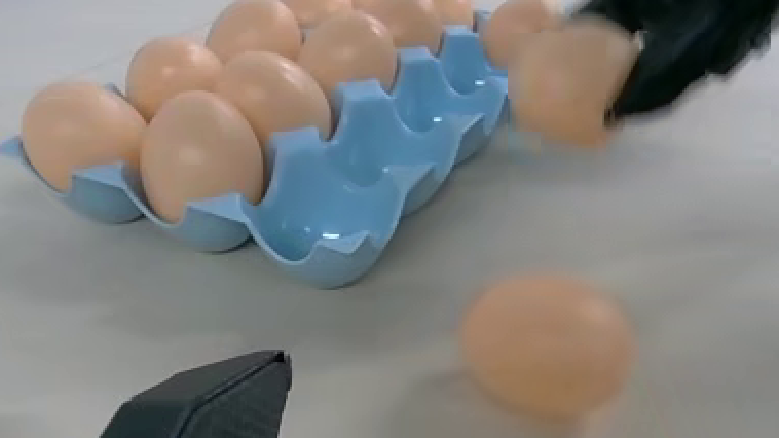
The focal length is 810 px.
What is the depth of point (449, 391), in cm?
23.5
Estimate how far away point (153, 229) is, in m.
0.29
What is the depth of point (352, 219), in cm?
27.6
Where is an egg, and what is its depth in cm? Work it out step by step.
Pixel: (81, 124)
Endpoints: (23, 149), (136, 111)
Span in the image = √((136 − 23)² + (149 − 111)²) = 119 px
Real span ≈ 3.8 cm
Distance = focal length × real span ÷ span in the image = 810 × 3.8 ÷ 119 = 25.9 cm
